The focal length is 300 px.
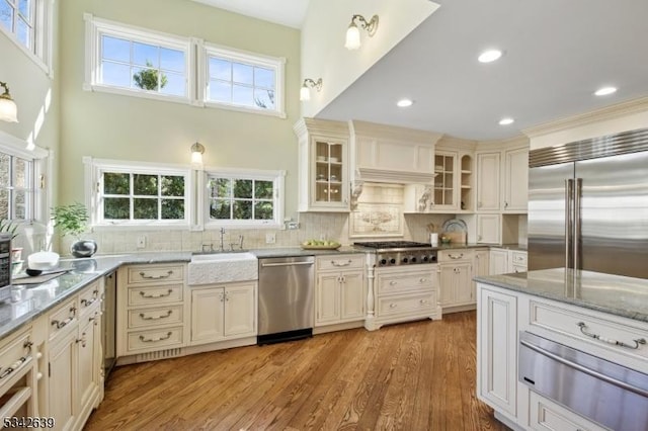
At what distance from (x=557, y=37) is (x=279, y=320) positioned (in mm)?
3154

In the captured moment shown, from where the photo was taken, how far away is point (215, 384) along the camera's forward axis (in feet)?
7.66

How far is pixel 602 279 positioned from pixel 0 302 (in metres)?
3.19

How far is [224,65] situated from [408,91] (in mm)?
2271

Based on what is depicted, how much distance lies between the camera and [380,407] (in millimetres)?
2074

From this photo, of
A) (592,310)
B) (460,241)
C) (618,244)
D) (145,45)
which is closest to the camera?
(592,310)

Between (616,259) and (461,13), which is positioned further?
(616,259)

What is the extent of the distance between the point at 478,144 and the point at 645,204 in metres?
2.23

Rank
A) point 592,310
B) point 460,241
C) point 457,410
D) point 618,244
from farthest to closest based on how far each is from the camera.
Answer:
1. point 460,241
2. point 618,244
3. point 457,410
4. point 592,310

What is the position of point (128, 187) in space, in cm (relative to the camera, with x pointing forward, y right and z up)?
(315, -208, 30)

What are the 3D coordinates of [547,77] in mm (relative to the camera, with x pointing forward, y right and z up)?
(2352, 1767, 1094)

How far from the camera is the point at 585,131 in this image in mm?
3170

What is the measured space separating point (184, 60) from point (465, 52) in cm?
296

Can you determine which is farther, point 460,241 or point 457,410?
point 460,241

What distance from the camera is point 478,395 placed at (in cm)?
194

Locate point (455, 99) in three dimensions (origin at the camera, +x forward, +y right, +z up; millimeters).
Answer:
(2838, 1252, 1107)

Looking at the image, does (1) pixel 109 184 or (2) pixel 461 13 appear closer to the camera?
(2) pixel 461 13

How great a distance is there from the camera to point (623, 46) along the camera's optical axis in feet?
6.26

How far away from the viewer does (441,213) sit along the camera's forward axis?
15.1 ft

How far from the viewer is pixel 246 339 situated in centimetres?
303

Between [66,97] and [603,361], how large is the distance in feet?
14.6

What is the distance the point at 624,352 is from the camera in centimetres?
128

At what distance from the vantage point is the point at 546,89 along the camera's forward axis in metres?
2.58
